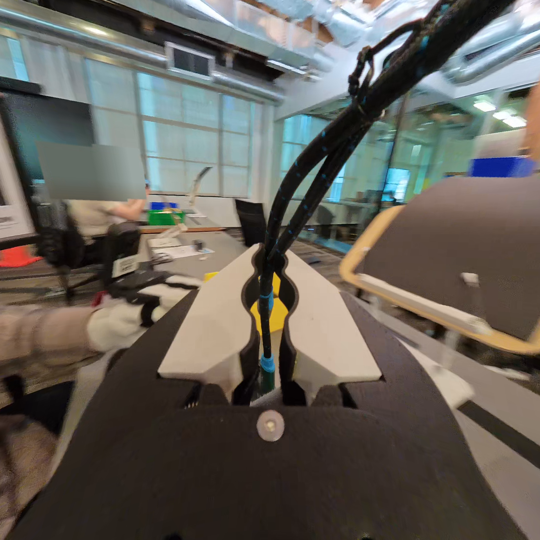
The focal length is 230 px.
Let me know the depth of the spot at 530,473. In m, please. approximately 0.306 meters
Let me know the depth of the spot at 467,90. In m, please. approximately 3.102 meters
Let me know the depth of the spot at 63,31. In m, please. approximately 2.931 meters
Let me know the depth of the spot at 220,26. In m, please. approximately 2.599 meters
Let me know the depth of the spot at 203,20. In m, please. approximately 2.510 meters
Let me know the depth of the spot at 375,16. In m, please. approximately 2.420 meters
